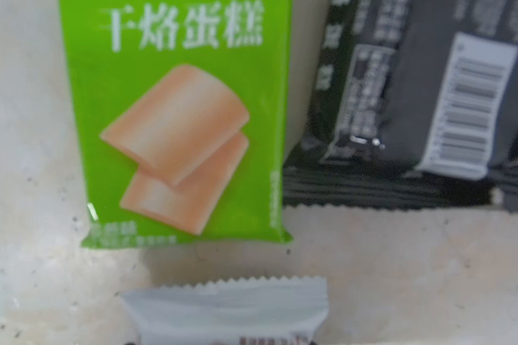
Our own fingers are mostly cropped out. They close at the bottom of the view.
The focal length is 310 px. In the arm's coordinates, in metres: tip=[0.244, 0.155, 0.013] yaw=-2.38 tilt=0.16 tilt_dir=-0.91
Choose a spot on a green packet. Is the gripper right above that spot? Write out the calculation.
Green packet: at (178, 66)
Spot straight below the gripper: (223, 342)
Error right in the image ≈ -0.010 m
Error up in the image ≈ 0.075 m
Image right, in the arm's axes = (cos(yaw), sin(yaw)) = (cos(-2.38), sin(-2.38)) = (-0.724, -0.690)
Image up, in the arm's axes = (-sin(yaw), cos(yaw)) = (0.690, -0.724)
Move = error right × image right + error up × image up = -0.010 × (-0.724, -0.690) + 0.075 × (0.690, -0.724) = (0.059, -0.047) m
Target = tip + move = (0.244, 0.155) + (0.059, -0.047) = (0.303, 0.108) m
Distance to move = √(0.059² + (-0.047)²) = 0.075 m
Lined up (within 0.02 m)? 0.075 ≥ 0.02, so no
